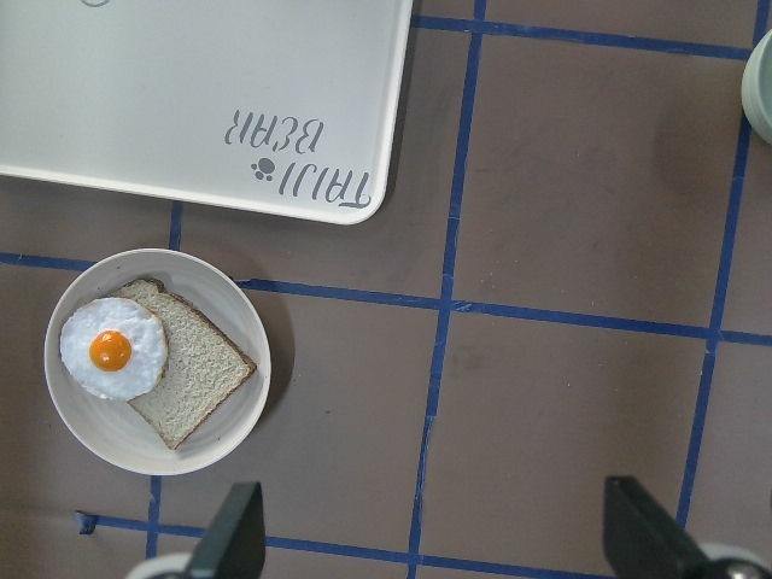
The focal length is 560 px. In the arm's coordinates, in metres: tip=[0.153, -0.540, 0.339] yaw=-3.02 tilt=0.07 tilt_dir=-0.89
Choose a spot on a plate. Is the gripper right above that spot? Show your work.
Plate: at (217, 296)
Spot straight below the gripper: (417, 341)
Gap right in the image: about -0.176 m
Gap up in the image: about 0.043 m
Image right, in the arm's axes = (cos(yaw), sin(yaw)) = (cos(-3.02), sin(-3.02)) = (-0.993, -0.121)
Image up, in the arm's axes = (-sin(yaw), cos(yaw)) = (0.121, -0.993)
Move = gap right * image right + gap up * image up = -0.176 * (-0.993, -0.121) + 0.043 * (0.121, -0.993) = (0.180, -0.021) m
New position = tip + move = (0.153, -0.540) + (0.180, -0.021) = (0.333, -0.561) m
Length of the move = sqrt(0.180^2 + (-0.021)^2) = 0.181 m
Lined up (within 0.02 m)? 0.181 >= 0.02, so no
